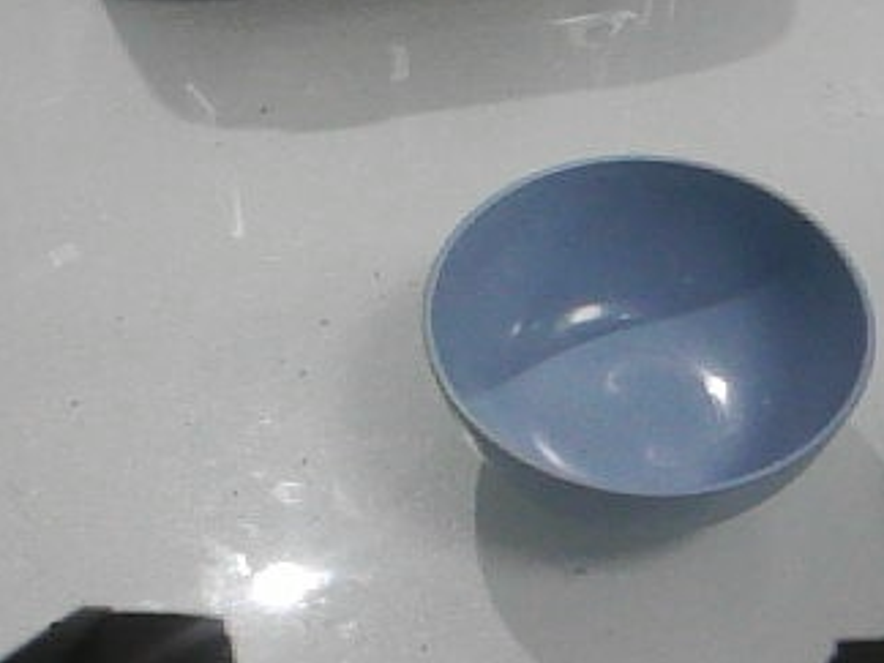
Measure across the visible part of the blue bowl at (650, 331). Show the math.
Actual span ~ 13.3 cm
Edges: (426, 328), (874, 328)
Span in the image = 874 - 426 = 448 px
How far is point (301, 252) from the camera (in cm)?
49.1
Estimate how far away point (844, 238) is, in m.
0.495
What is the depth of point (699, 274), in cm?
45.4
